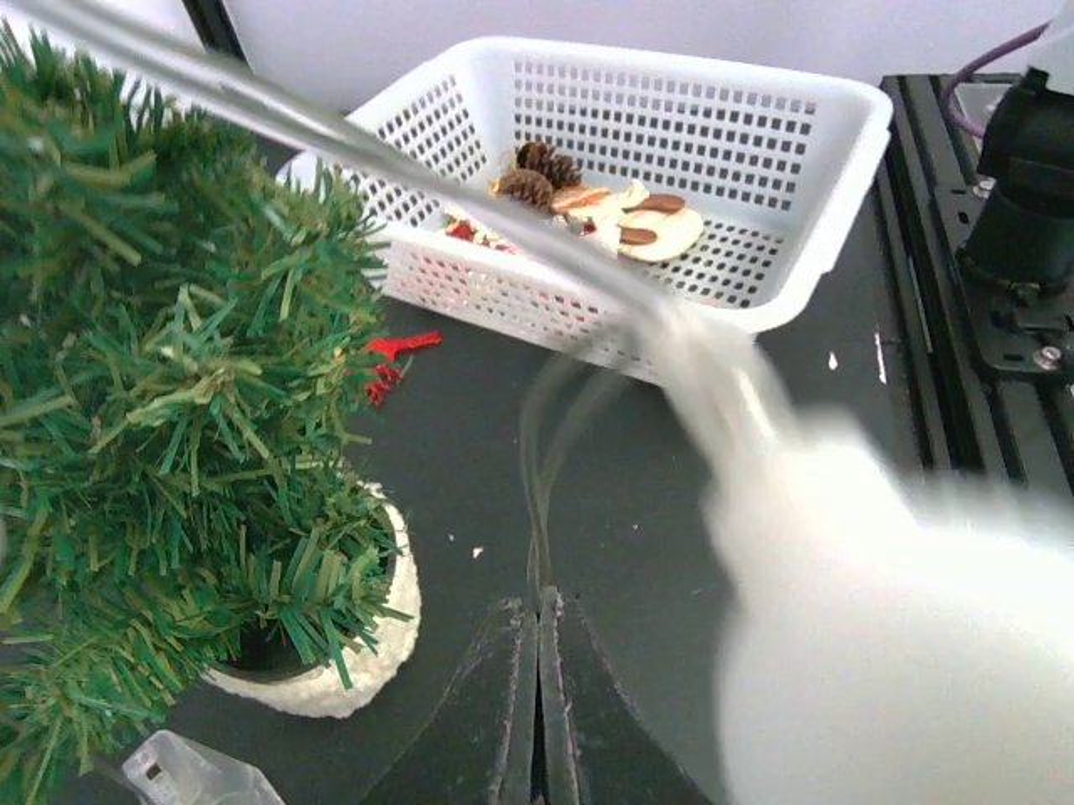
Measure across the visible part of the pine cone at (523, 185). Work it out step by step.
True size ≈ 4.3 cm
Edges: (500, 177), (551, 195)
Apparent size = √((551 − 500)² + (195 − 177)²) = 54 px
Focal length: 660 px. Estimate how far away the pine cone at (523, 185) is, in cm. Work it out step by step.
Distance = focal length × true size ÷ apparent size = 660 × 4.3 ÷ 54 = 52.6 cm
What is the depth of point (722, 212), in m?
0.52
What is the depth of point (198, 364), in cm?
12.8
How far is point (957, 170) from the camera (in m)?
0.53
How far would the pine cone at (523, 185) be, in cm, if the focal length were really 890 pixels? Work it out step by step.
Distance = focal length × true size ÷ apparent size = 890 × 4.3 ÷ 54 = 70.9 cm
